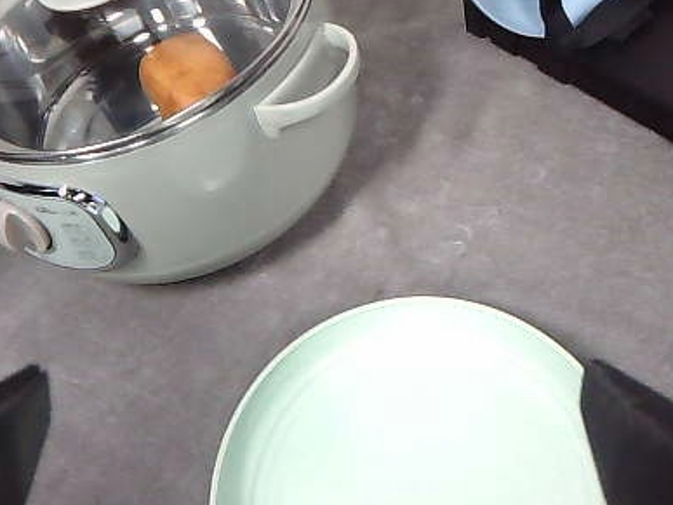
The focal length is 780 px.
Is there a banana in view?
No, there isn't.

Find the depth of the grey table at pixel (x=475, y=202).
19.4 in

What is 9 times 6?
Nine times six is 54.

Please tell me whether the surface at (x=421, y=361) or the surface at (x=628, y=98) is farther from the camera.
the surface at (x=628, y=98)

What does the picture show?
A pale green electric pot with an orange-brown item inside sits on a grey surface near a pale green plate, with dark gripper fingers at the lower edges.

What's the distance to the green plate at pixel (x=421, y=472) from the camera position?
15.6 in

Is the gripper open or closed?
Open.

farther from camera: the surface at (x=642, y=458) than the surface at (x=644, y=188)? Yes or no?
no

